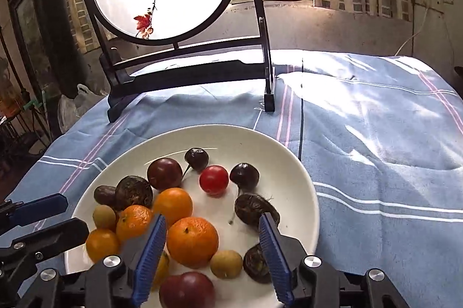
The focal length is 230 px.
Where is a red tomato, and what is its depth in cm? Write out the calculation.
Pixel: (215, 177)
Edges: (206, 192), (222, 167)
Apparent size = sqrt((222 - 206)**2 + (192 - 167)**2) = 30 px
Physical size ~ 3.1 cm
Depth = focal length * physical size / apparent size = 230 * 3.1 / 30 = 23.8 cm
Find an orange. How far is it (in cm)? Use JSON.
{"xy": [192, 240], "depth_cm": 16.8}
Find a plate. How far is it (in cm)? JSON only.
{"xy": [245, 303], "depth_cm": 14.2}
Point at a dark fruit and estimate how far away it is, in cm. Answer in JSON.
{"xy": [186, 296], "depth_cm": 13.1}
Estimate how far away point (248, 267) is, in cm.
15.7
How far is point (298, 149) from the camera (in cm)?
27.0
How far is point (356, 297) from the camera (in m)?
0.062
